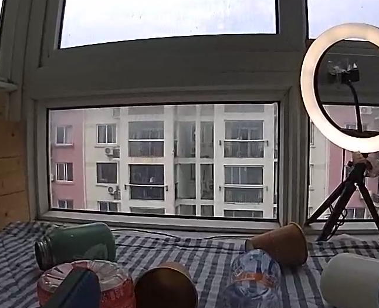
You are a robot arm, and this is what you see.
What's the camera-distance offset of the tripod at (357, 113) beyond the brown paper cup at (168, 294)? No need to be exact.
287 millimetres.
Tell me the distance from the camera to the point at (315, 96). No need to be exact.
726 millimetres.
please estimate depth for the white cup at (357, 294)
No need to be exact.
358 millimetres.
Please report the distance between the lens and the point at (31, 183). No need to be exact.
954 millimetres.
Can you tell how far the point at (170, 219) is from the camera? No need to be exact.
912 millimetres.
Which is more close to camera, the point at (51, 307) or the point at (5, 43)?
The point at (51, 307).
